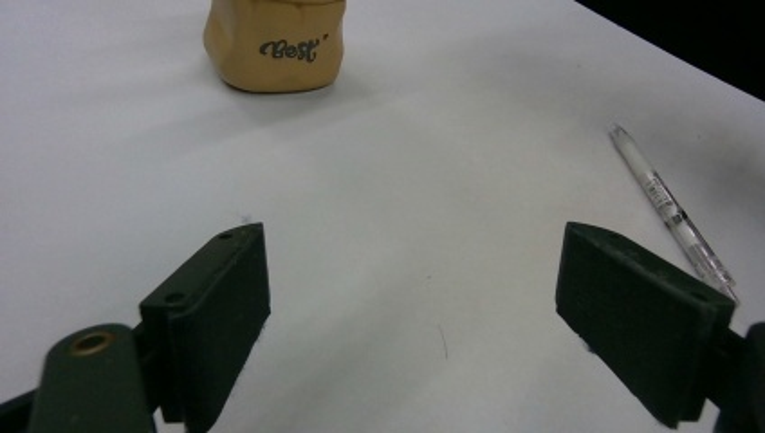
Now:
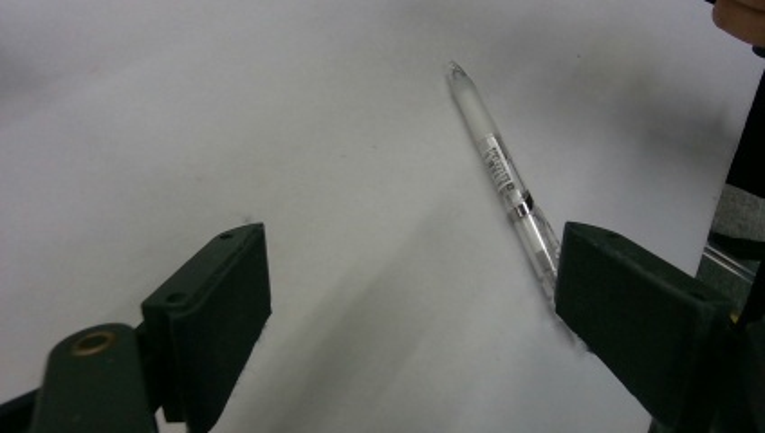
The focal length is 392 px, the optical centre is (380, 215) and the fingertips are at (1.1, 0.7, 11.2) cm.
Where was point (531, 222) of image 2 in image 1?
[685, 227]
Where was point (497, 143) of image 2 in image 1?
[655, 177]
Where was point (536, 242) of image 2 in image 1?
[689, 240]
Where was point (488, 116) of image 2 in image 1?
[647, 161]
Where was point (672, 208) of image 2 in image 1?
out of view
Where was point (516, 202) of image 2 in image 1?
[673, 214]
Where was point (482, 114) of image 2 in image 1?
[642, 159]
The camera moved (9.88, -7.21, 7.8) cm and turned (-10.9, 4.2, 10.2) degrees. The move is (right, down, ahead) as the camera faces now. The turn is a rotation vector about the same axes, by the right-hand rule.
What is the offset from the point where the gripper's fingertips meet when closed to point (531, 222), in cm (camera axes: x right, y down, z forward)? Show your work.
Same point in image 1: (685, 227)
Lens distortion: small
With the camera's turn undone = (685, 227) rotated by (10.9, -4.2, -10.2) degrees = (639, 103)
Disparity in y = 103 - 222 = -119 px
Pixels from centre = 103 - 215 = -112 px
Depth = (focal length * move down - pixels from centre * move ahead) / disparity = (392 * (-7.21) - (-112) * 7.8) / (-119) = (-2826.32 - (-873.6)) / (-119) = -1952.72 / (-119) = 16.4 cm
Right of the camera = (x - centre x) * depth / focal length = (531 - 380) * 16.4 / 392 = 6.3 cm
Down from the camera = (y - centre y) * depth / focal length = (222 - 215) * 16.4 / 392 = 0.3 cm
From the fingertips = (right, down, depth) - fingertips = (6.3, 0.3, 16.4) - (1.1, 0.7, 11.2) = (5.2, -0.4, 5.2) cm
Between the fingers? no
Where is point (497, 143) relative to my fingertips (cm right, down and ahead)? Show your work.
Same point in image 1: (655, 177)
Lens distortion: small
With the camera's turn undone = (655, 177) rotated by (10.9, -4.2, -10.2) degrees = (609, 57)
Disparity in x = 609 - 497 = 112 px
Pixels from centre = 609 - 380 = 229 px
Depth = (focal length * move right - pixels from centre * move ahead) / disparity = (392 * 9.88 - 229 * 7.8) / 112 = (3872.96 - 1786.2) / 112 = 2086.76 / 112 = 18.6 cm
Right of the camera = (x - centre x) * depth / focal length = (497 - 380) * 18.6 / 392 = 5.6 cm
Down from the camera = (y - centre y) * depth / focal length = (143 - 215) * 18.6 / 392 = -3.4 cm
From the fingertips = (right, down, depth) - fingertips = (5.6, -3.4, 18.6) - (1.1, 0.7, 11.2) = (4.5, -4.1, 7.4) cm
Between the fingers? no
